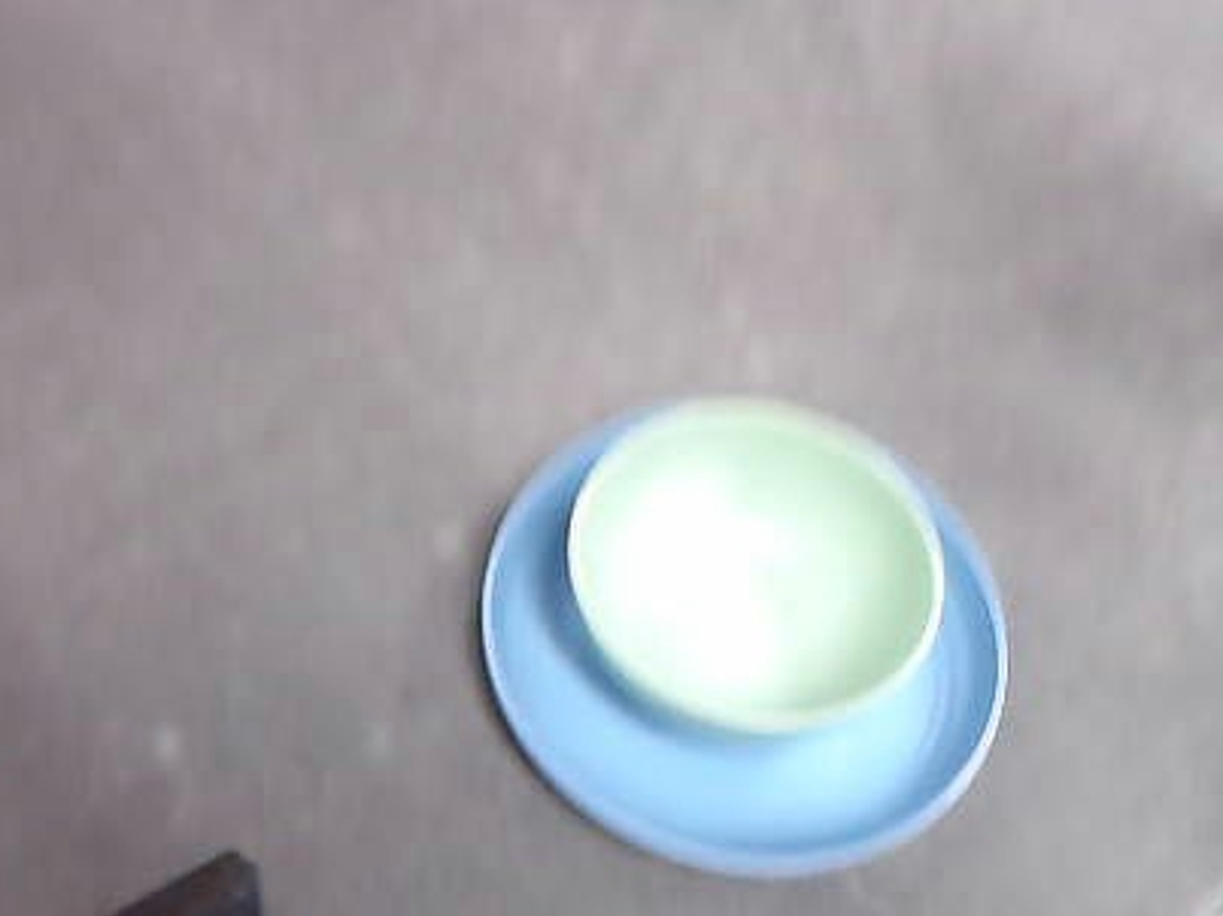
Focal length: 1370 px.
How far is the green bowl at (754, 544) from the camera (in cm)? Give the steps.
True size ≈ 14.1 cm
Opposite edges: (569, 565), (942, 565)
Size in pixels = 942 - 569 = 373 px
Depth = focal length · true size / size in pixels = 1370 · 14.1 / 373 = 51.8 cm
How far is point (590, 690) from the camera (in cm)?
50.7
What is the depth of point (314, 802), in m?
0.47
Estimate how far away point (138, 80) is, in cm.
65.5
